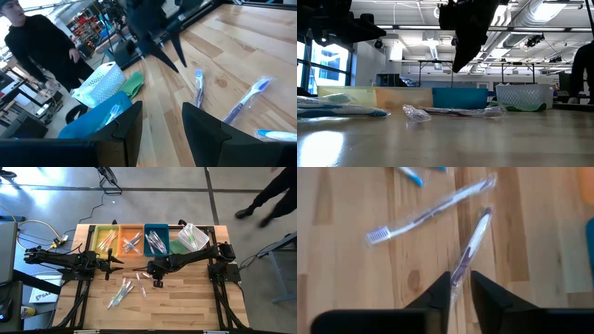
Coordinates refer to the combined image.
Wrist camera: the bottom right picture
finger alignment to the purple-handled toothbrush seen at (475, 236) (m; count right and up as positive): +0.026, +0.002
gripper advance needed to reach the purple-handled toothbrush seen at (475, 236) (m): 0.100
